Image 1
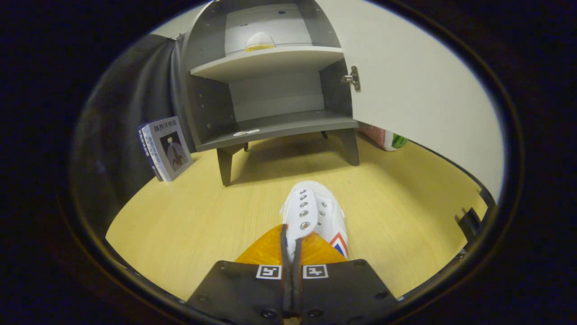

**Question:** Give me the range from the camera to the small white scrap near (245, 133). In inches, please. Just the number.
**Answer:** 11.2

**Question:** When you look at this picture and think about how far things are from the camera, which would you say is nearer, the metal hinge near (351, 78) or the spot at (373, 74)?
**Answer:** spot at (373, 74)

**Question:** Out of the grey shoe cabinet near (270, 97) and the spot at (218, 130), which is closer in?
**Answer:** spot at (218, 130)

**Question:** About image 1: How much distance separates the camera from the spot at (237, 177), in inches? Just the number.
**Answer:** 14.8

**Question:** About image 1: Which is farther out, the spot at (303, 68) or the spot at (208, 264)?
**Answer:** spot at (303, 68)

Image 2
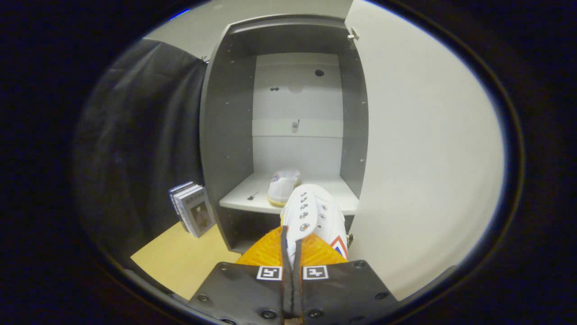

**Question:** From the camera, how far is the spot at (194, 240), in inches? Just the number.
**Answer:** 19.0

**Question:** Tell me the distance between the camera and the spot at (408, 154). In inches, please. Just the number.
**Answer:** 5.6

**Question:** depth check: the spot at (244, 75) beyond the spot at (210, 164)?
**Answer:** yes

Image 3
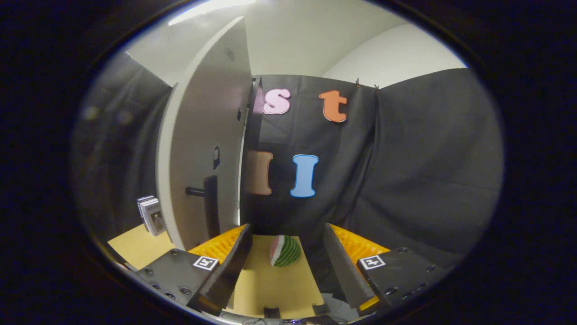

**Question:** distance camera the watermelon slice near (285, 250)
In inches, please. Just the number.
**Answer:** 25.4

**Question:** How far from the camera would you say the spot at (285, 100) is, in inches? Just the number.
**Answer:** 33.9

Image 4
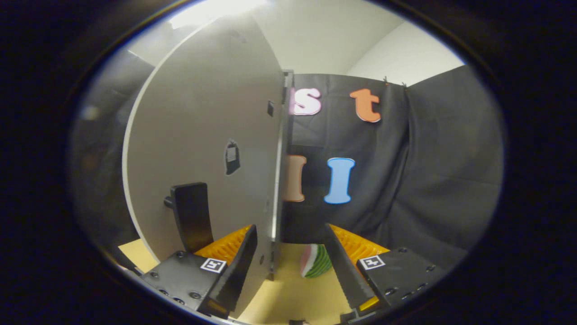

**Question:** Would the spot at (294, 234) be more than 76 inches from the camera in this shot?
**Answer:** no

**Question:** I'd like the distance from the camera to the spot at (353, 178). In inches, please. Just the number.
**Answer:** 32.0

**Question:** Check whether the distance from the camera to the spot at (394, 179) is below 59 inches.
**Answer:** yes

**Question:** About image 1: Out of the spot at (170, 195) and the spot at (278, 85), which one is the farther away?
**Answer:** spot at (278, 85)

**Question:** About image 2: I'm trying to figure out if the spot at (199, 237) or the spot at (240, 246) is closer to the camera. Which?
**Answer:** spot at (240, 246)

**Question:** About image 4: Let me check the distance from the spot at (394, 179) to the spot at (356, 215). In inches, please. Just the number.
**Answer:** 13.6

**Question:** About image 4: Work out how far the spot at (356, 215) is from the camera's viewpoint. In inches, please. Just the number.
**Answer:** 32.4

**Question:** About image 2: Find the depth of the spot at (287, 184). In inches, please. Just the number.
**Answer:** 12.0

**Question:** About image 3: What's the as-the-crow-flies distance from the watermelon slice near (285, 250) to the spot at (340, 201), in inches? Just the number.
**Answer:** 19.9

